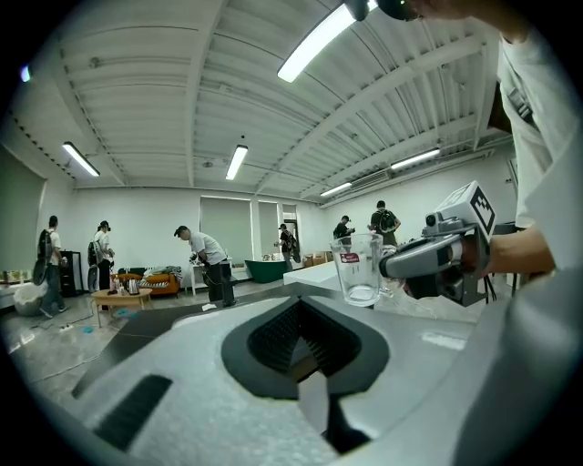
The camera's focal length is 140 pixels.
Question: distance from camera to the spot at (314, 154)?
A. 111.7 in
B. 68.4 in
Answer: A. 111.7 in

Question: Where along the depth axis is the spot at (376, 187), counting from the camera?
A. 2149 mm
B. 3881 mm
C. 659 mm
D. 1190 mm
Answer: B. 3881 mm

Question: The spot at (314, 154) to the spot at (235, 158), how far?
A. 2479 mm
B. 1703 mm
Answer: B. 1703 mm

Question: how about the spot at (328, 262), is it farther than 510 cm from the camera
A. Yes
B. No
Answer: B. No

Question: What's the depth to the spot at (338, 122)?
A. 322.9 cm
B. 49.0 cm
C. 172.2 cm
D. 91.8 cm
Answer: C. 172.2 cm

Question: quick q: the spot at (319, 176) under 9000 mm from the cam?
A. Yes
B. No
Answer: A. Yes

